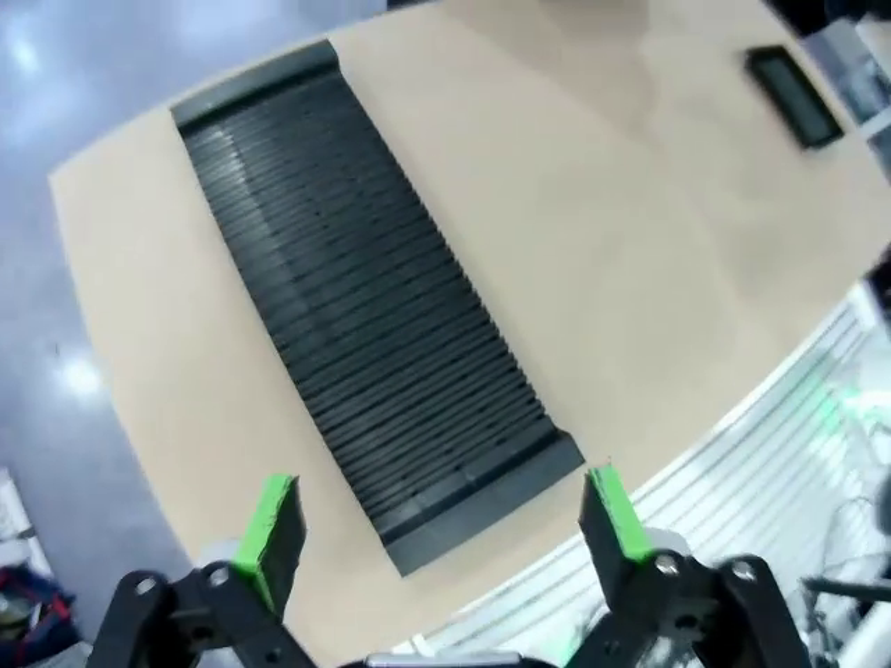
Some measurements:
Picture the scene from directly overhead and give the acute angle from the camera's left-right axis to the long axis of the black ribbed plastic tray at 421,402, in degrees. 60
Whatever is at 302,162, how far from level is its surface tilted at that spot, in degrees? 1
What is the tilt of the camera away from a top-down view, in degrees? 15
